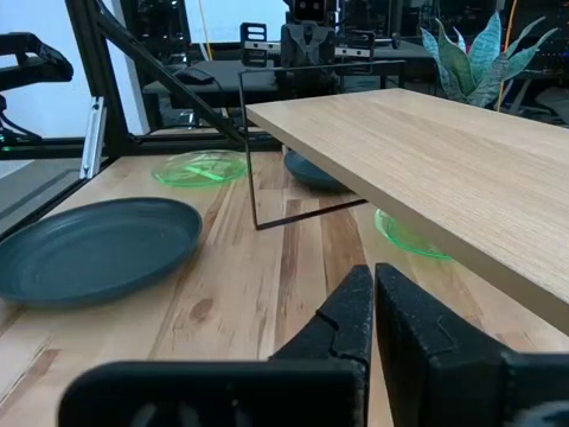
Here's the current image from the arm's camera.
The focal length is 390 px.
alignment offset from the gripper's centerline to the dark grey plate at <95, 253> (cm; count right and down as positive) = -26.8, 12.6
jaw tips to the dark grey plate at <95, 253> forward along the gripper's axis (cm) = 27.0
